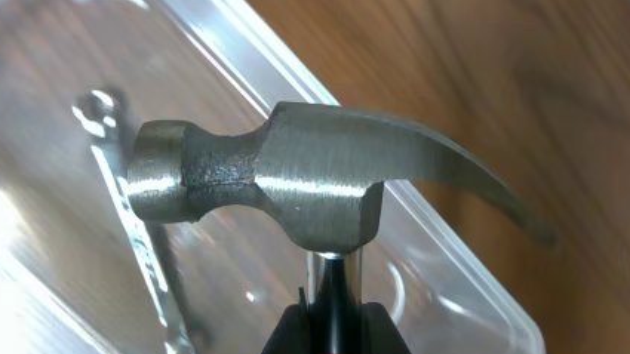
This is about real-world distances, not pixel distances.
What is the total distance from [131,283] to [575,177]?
0.989ft

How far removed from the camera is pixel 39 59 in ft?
0.893

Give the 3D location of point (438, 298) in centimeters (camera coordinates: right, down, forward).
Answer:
(8.1, 8.0, 31.5)

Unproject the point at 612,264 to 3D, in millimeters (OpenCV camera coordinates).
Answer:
(215, 63, 339)

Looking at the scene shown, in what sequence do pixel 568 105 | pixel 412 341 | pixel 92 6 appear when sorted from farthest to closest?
pixel 568 105 > pixel 412 341 > pixel 92 6

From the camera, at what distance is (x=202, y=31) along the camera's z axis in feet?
0.945

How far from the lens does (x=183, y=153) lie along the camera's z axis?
7.5cm

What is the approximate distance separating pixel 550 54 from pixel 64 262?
1.114 feet

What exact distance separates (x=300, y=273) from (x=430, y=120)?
13.0cm

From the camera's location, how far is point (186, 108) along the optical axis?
28.3 centimetres

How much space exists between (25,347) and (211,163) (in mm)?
264

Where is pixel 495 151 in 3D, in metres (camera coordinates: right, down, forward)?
(0.123, -0.017, 0.323)

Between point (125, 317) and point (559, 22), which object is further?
point (559, 22)

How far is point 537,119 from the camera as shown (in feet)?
1.076

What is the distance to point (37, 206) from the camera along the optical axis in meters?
0.273

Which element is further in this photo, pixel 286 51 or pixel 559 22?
pixel 559 22

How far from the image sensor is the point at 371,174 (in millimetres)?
75

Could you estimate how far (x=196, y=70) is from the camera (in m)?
0.286

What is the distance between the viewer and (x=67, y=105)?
0.902 feet

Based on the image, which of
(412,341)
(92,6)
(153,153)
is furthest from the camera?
(412,341)

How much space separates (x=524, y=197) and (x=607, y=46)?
12.8 centimetres

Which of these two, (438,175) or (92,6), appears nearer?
(438,175)

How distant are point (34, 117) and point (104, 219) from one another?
69 mm
